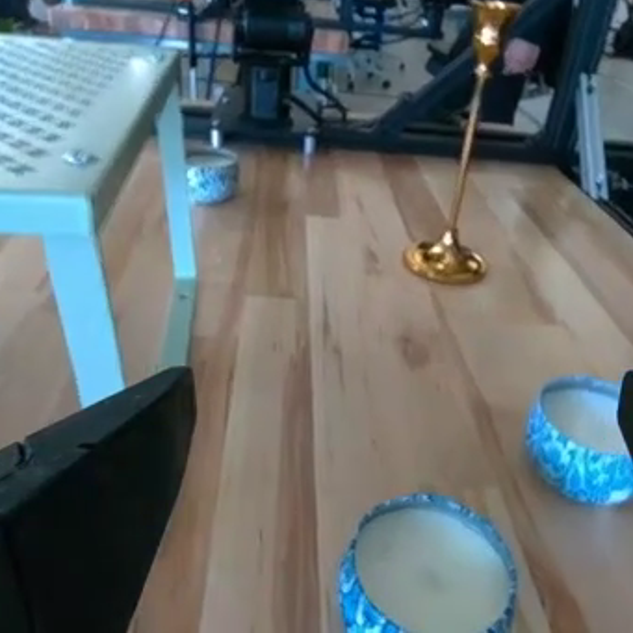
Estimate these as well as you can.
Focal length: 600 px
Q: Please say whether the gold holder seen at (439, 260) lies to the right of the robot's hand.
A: yes
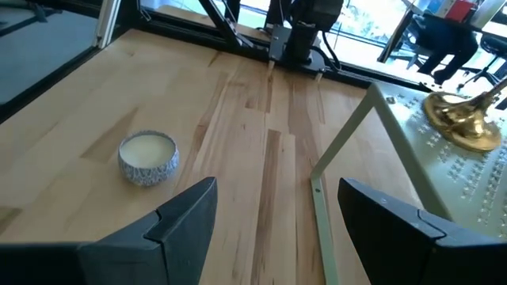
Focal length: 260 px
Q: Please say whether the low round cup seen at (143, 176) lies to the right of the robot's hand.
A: no
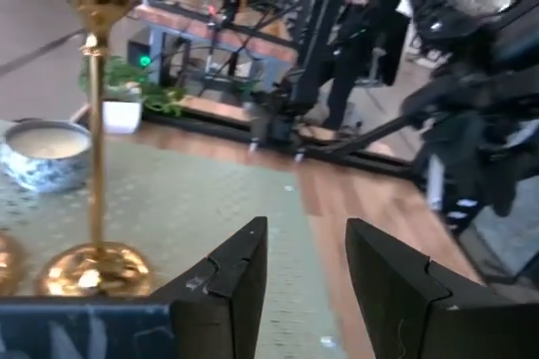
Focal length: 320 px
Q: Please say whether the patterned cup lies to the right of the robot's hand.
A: no
